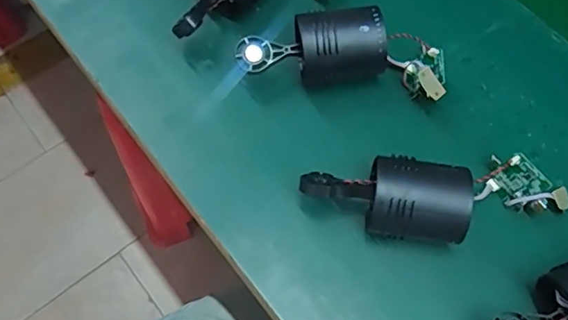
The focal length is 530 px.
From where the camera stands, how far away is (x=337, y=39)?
0.396 meters

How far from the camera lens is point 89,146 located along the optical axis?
1.219 m

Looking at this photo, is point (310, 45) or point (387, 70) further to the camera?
point (387, 70)

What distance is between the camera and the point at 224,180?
41.0cm

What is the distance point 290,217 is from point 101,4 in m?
0.253

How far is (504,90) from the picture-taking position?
44.5 cm

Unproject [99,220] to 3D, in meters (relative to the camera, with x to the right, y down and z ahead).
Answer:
(-0.393, 0.128, 1.168)

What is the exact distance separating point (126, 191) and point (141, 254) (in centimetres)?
14.0

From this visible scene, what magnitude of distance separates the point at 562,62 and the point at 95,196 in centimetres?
100.5

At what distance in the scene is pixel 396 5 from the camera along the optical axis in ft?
1.588

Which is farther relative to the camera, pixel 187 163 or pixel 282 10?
pixel 282 10

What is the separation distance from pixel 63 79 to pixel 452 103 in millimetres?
1189

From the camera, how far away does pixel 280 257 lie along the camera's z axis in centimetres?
38.6

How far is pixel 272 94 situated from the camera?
0.434 m

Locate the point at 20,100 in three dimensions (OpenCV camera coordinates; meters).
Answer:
(-0.614, -0.139, 1.278)

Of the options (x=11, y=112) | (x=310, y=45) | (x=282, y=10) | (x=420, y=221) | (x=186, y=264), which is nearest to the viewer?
(x=420, y=221)

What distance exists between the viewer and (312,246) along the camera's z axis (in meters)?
0.390

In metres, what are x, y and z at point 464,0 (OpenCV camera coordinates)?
(0.173, -0.153, 0.490)

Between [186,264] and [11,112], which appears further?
[11,112]

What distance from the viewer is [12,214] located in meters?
1.187

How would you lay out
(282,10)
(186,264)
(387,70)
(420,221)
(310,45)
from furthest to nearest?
(186,264)
(282,10)
(387,70)
(310,45)
(420,221)

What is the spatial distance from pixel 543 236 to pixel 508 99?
12.3 cm

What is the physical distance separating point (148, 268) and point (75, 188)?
248mm
